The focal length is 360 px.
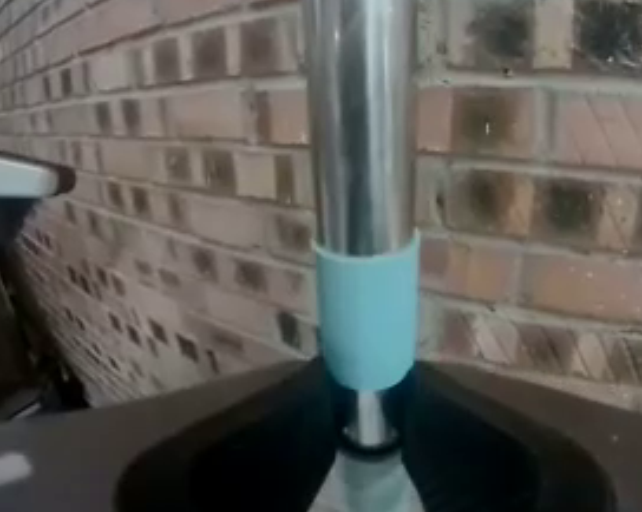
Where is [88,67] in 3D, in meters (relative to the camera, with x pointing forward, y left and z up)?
(0.439, 0.351, 0.258)

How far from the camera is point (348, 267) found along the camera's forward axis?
0.081m

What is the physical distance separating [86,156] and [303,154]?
0.447 meters

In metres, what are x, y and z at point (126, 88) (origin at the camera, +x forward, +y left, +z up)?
(0.403, 0.256, 0.202)

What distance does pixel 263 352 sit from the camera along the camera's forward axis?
468 mm

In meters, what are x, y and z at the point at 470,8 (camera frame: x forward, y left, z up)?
(0.180, -0.094, 0.157)

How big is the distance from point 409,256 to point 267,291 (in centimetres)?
33.8

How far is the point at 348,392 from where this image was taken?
10.2cm

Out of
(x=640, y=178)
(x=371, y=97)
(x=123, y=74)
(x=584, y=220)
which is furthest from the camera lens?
(x=123, y=74)

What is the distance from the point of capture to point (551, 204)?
0.211 meters

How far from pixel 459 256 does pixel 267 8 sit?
26.0 centimetres

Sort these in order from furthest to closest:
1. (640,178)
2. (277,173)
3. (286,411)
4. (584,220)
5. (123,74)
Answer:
(123,74)
(277,173)
(584,220)
(640,178)
(286,411)

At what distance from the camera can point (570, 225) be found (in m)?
0.210

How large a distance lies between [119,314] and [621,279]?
80.7cm

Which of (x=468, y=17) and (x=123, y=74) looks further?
(x=123, y=74)

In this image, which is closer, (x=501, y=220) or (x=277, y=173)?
(x=501, y=220)

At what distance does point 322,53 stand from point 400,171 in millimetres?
29

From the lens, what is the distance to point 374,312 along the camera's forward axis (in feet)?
0.278

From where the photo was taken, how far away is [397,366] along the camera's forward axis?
95 millimetres

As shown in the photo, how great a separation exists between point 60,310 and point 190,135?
98.6 cm

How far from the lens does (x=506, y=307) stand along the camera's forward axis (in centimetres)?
26.4

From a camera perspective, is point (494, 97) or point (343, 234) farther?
point (494, 97)

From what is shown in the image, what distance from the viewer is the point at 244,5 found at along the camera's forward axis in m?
0.266
